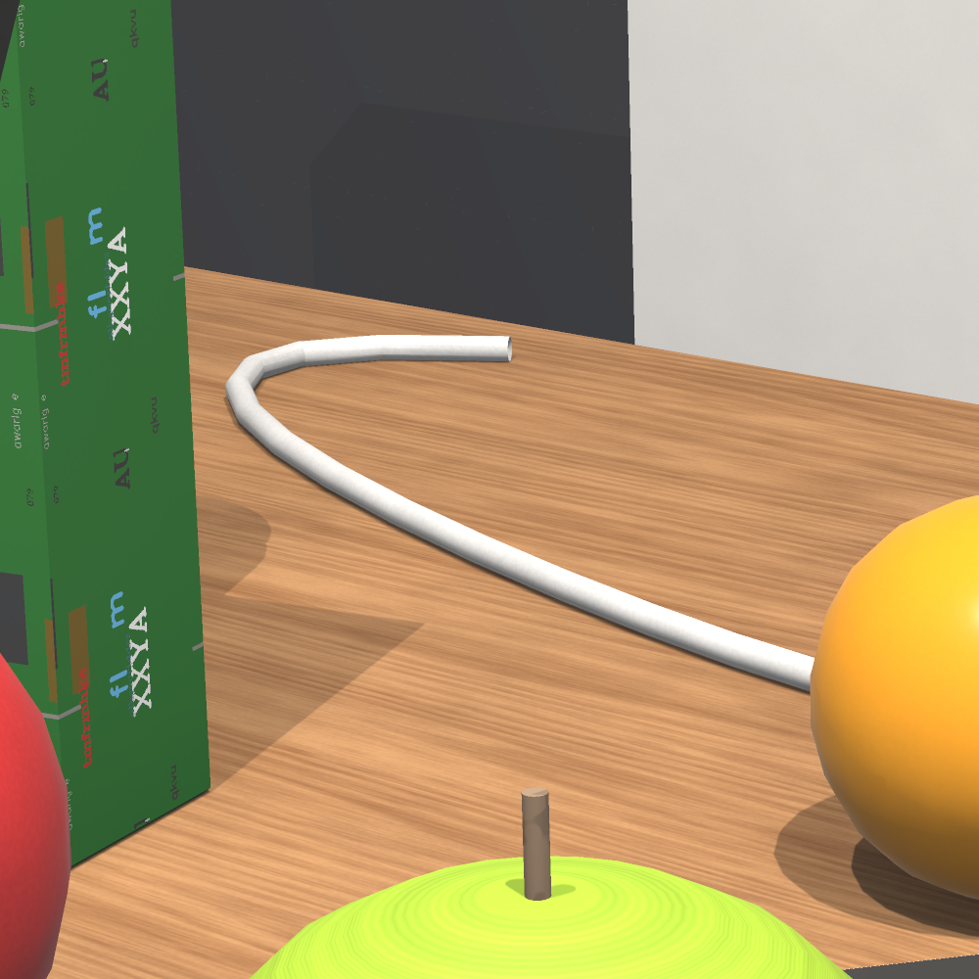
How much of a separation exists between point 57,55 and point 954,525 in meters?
0.140

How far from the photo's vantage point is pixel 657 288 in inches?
49.32

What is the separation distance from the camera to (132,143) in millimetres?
584

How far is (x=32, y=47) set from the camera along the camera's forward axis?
0.560 m

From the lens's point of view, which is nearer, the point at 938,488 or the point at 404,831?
the point at 404,831

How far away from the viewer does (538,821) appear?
0.373 m

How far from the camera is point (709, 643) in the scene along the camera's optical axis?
67.4 cm

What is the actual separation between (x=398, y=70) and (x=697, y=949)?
179.6 cm

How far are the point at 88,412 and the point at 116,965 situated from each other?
0.266 ft

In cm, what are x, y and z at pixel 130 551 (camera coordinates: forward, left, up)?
(59.4, 5.3, -0.9)

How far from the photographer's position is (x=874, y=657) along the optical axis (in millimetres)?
547

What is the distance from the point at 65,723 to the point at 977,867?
0.133 metres

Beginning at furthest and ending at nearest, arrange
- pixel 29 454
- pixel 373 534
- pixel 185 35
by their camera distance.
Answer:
pixel 185 35 > pixel 373 534 > pixel 29 454

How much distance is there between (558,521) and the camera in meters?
0.762

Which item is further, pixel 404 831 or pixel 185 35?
pixel 185 35

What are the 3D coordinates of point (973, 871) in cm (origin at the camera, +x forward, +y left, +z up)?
(54.9, -6.5, -5.2)

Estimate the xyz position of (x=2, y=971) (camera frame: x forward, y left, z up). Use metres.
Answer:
(0.476, 0.057, -0.057)

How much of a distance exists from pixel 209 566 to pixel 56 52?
190 mm

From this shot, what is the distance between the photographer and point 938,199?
46.17 inches

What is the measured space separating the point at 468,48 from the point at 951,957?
5.277 feet

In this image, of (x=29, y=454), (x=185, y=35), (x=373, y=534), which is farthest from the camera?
(x=185, y=35)

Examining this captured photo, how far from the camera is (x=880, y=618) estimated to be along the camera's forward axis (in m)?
0.549
